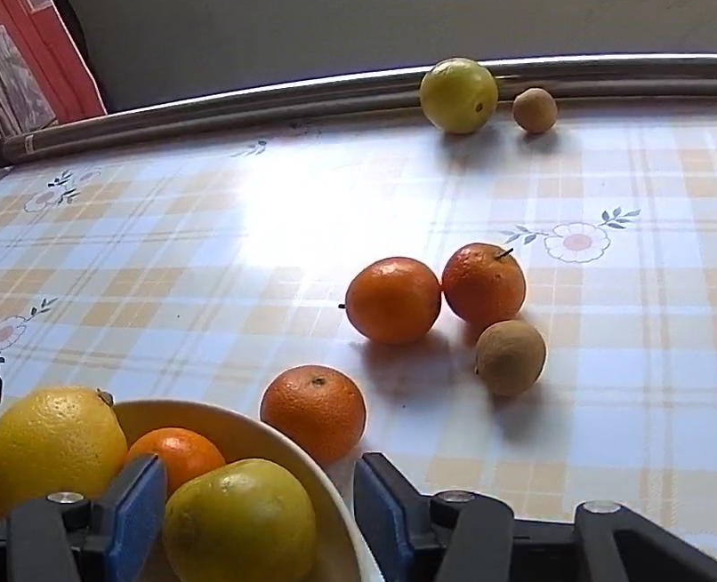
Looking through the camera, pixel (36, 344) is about 0.342 meters away.
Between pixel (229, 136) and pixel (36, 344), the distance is 0.225 meters.
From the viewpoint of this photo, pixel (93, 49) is 1.629 meters away.
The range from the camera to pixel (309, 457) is 0.207 meters.
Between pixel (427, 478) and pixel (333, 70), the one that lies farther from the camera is pixel (333, 70).
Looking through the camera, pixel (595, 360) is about 0.247 meters away.
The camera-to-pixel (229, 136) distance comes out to 0.489 meters.
